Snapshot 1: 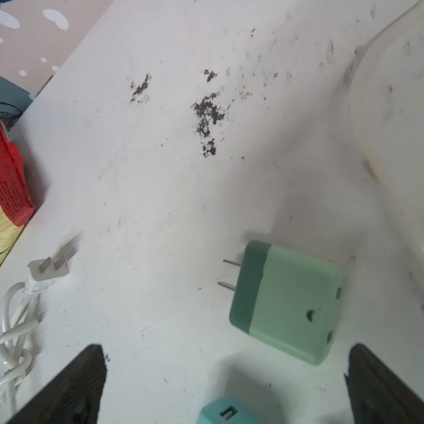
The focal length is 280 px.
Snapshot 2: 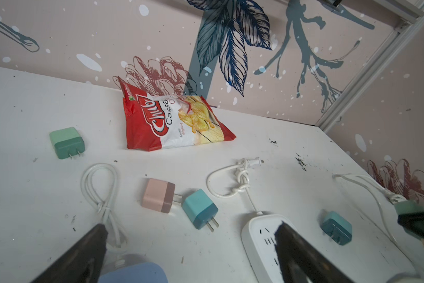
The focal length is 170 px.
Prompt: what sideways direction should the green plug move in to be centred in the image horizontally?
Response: Right.

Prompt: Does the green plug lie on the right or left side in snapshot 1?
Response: Right.

